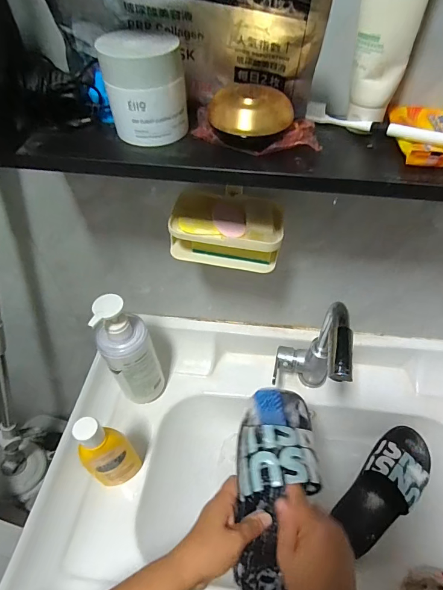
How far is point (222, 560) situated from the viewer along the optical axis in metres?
0.363

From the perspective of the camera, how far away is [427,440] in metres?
0.628

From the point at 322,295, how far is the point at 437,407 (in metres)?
0.308

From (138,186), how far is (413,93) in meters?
0.369

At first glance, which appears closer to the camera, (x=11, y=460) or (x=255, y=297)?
(x=255, y=297)

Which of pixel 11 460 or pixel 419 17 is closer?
pixel 419 17

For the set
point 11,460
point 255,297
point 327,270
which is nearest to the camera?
point 327,270

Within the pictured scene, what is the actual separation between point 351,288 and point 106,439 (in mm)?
430

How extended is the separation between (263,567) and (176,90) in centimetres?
50.9

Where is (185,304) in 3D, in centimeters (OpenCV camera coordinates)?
(-6.4, 2.1, 69.3)

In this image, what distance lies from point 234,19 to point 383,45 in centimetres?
13.1

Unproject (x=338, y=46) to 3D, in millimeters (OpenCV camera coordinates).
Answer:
(112, -234, 371)

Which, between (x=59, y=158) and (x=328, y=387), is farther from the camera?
(x=328, y=387)

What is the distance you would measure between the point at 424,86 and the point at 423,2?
0.284 feet

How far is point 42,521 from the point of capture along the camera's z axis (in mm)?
536

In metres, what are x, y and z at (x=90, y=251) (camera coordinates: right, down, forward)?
(-0.211, -0.067, 0.631)

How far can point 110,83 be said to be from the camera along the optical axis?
1.142 feet

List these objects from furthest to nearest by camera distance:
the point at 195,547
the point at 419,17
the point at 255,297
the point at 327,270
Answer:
the point at 255,297, the point at 327,270, the point at 195,547, the point at 419,17

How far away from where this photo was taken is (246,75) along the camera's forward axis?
39.3cm

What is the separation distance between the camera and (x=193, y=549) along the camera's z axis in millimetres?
358

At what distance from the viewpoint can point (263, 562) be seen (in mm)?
401

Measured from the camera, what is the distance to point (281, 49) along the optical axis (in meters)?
0.357

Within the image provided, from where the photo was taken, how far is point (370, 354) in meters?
0.674
